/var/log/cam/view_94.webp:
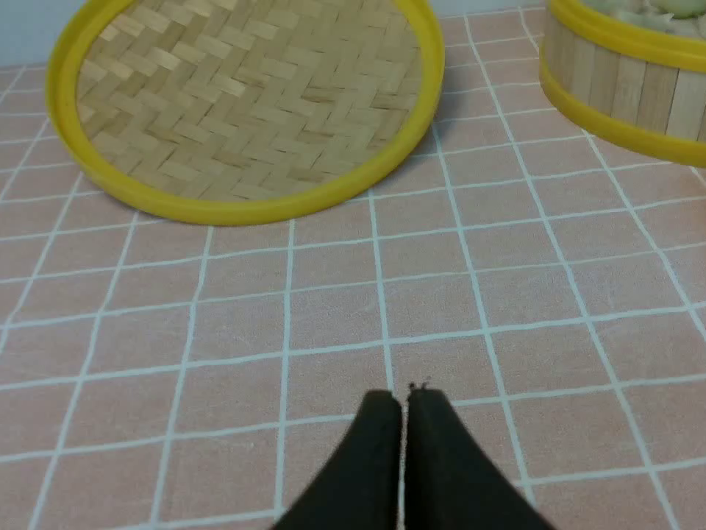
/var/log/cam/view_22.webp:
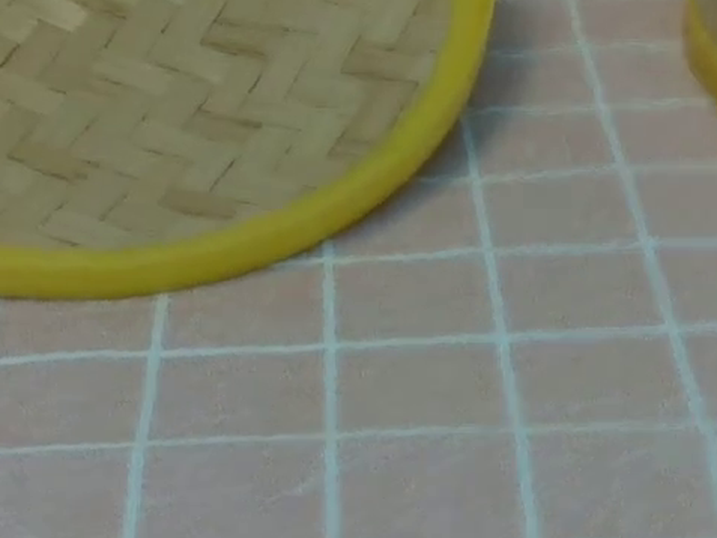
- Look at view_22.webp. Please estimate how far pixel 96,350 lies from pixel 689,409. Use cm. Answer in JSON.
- {"value_cm": 16.0}
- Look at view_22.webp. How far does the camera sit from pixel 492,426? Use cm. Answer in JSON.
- {"value_cm": 34.8}
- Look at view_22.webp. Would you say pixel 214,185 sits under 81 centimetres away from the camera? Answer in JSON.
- {"value": true}
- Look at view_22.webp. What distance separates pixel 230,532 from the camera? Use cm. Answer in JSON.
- {"value_cm": 31.9}
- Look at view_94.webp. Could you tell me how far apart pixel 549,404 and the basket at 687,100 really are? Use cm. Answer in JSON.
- {"value_cm": 20.6}
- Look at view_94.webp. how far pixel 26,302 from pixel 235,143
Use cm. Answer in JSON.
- {"value_cm": 15.9}
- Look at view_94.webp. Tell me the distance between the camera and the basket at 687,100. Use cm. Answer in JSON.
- {"value_cm": 36.8}
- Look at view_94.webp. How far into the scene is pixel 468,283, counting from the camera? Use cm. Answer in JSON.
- {"value_cm": 33.6}
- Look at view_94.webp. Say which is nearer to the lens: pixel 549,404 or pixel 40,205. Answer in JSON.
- {"value": "pixel 549,404"}
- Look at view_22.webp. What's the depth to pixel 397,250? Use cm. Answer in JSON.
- {"value_cm": 40.9}
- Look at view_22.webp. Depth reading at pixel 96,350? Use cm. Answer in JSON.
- {"value_cm": 37.3}
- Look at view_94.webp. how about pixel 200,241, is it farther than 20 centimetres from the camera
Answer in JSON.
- {"value": true}
